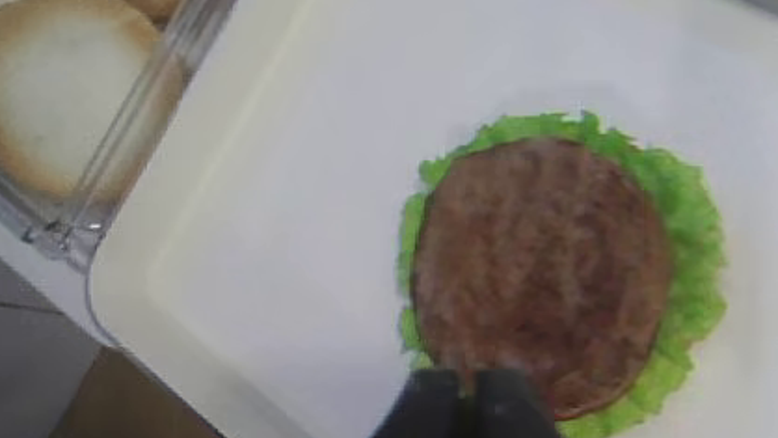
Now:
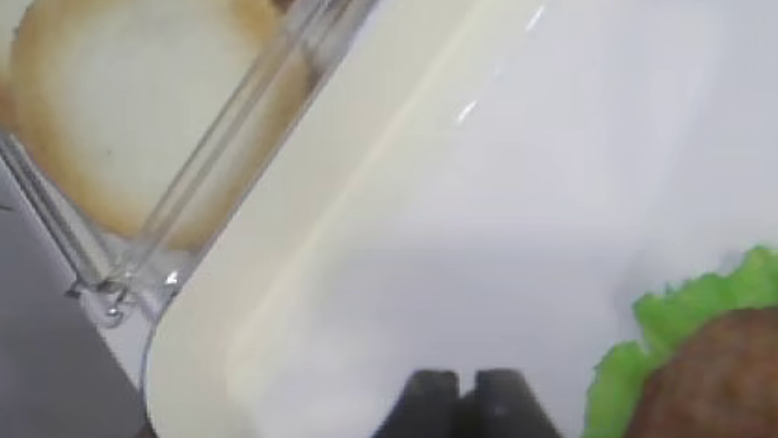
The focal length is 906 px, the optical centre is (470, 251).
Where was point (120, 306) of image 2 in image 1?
[66, 240]
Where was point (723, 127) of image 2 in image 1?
[462, 68]
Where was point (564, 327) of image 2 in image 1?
[383, 206]
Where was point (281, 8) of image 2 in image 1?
[160, 27]
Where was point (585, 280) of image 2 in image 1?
[392, 175]
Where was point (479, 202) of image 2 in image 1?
[317, 139]
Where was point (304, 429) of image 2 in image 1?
[214, 315]
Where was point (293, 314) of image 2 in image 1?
[194, 240]
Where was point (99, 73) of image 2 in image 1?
[31, 81]
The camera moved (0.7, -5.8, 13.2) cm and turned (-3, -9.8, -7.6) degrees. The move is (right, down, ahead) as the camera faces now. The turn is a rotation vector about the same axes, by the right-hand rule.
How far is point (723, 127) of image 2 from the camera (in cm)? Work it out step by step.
In image 1: (462, 68)
Lens distortion: small
Corrected for the turn = (462, 68) rotated by (3, 9.8, 7.6) degrees = (647, 26)
Disparity in y = 26 - 127 = -101 px
Pixels from centre = 26 - 251 = -225 px
Depth = (focal length · move down - pixels from centre · move ahead) / disparity = (906 · (-5.8) - (-225) · 13.2) / (-101) = (-5254.8 - (-2970)) / (-101) = -2284.8 / (-101) = 22.6 cm
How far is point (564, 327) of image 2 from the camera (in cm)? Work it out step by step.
In image 1: (383, 206)
Lens distortion: small
Corrected for the turn = (383, 206) rotated by (3, 9.8, 7.6) degrees = (548, 158)
Disparity in y = 158 - 327 = -169 px
Pixels from centre = 158 - 251 = -93 px
Depth = (focal length · move down - pixels from centre · move ahead) / disparity = (906 · (-5.8) - (-93) · 13.2) / (-169) = (-5254.8 - (-1227.6)) / (-169) = -4027.2 / (-169) = 23.8 cm
